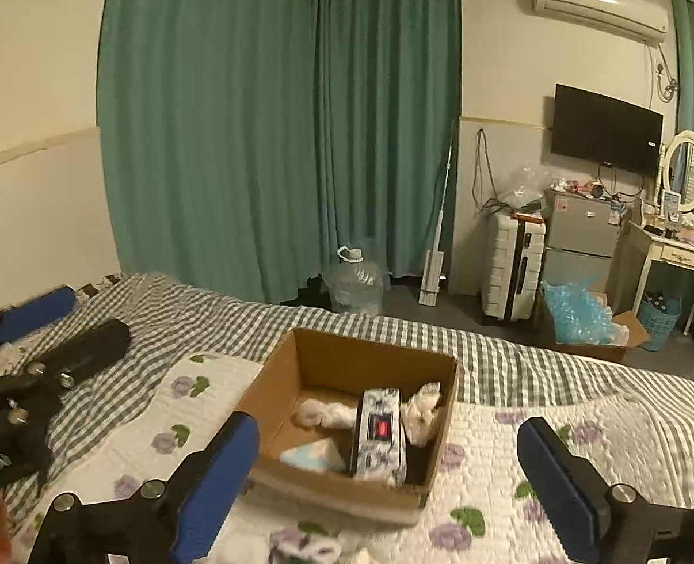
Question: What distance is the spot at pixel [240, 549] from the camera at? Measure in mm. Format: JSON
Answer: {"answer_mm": 293}

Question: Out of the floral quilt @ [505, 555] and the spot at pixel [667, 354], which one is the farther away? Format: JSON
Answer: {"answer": "spot at pixel [667, 354]"}

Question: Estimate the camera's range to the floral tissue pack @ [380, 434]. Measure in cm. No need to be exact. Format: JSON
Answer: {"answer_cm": 33}

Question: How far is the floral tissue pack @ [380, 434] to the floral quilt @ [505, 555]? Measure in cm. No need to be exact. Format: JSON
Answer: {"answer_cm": 19}

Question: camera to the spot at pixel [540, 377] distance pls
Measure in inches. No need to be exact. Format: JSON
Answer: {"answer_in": 19}

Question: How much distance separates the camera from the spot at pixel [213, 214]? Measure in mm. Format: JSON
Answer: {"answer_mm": 1435}

